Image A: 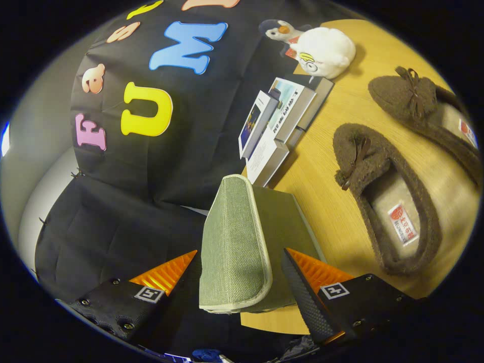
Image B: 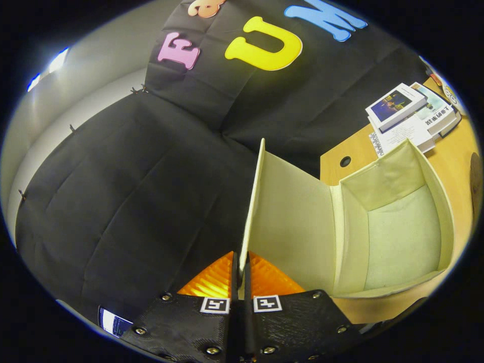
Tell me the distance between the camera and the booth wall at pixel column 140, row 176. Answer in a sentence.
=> The camera sees the booth wall at pixel column 140, row 176 at a depth of 61.7 cm.
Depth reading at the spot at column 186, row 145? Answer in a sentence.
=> Looking through the camera, the spot at column 186, row 145 is about 78.7 cm away.
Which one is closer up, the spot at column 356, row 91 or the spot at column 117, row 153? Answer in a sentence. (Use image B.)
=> Between the spot at column 356, row 91 and the spot at column 117, row 153, the one closer to the camera is the spot at column 356, row 91.
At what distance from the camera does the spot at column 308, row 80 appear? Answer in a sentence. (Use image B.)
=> From where the picture was taken, the spot at column 308, row 80 is about 54.5 cm away.
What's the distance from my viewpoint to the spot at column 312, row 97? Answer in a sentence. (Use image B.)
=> The photo places the spot at column 312, row 97 at a depth of 60.0 cm.
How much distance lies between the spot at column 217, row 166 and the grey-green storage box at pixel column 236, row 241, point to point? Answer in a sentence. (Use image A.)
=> The vector from the spot at column 217, row 166 to the grey-green storage box at pixel column 236, row 241 has a length of 75.8 cm.
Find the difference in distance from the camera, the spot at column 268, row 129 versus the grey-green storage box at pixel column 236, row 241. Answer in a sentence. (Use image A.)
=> Relative to the camera, the spot at column 268, row 129 is deeper than the grey-green storage box at pixel column 236, row 241 by 25.3 cm.
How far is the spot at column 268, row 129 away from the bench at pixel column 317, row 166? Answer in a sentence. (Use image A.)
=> The straight-line distance between the spot at column 268, row 129 and the bench at pixel column 317, row 166 is 19.4 cm.
